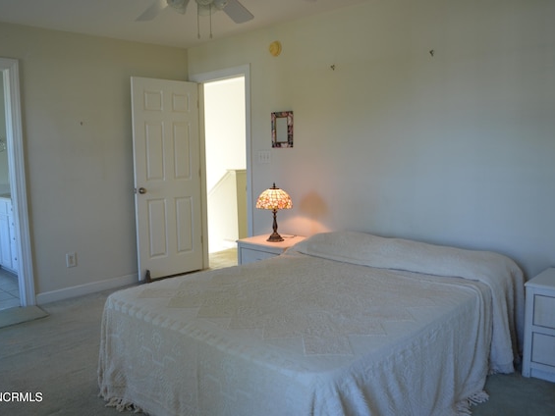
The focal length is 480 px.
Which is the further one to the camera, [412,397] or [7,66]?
[7,66]

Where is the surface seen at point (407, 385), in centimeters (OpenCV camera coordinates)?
(50, 69, 185)

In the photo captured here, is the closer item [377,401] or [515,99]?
[377,401]

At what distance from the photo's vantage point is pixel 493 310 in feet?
8.13

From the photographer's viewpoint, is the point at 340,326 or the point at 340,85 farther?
the point at 340,85

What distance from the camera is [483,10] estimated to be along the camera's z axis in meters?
2.90

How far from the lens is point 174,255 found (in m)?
4.74

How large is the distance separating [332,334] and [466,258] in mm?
1182

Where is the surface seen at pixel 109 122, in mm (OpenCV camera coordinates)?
(-1550, -793, 4359)

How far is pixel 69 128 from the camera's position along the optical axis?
4097mm

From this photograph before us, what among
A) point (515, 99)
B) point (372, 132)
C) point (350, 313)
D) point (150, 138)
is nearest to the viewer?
point (350, 313)

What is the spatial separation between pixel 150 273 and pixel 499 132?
3.24 m

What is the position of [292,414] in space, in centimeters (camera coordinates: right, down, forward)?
(5, 68, 156)

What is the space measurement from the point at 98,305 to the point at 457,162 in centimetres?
299

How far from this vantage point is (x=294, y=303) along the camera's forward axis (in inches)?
87.8

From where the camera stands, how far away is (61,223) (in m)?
4.10

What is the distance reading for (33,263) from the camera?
395 centimetres

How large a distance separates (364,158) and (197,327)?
6.69 ft

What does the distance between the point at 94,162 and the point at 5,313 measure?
4.78ft

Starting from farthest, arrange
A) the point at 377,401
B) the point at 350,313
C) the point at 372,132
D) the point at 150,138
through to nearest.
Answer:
the point at 150,138
the point at 372,132
the point at 350,313
the point at 377,401

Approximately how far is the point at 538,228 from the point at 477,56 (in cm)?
110

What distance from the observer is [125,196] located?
4.52 meters

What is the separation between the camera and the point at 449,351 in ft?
6.99
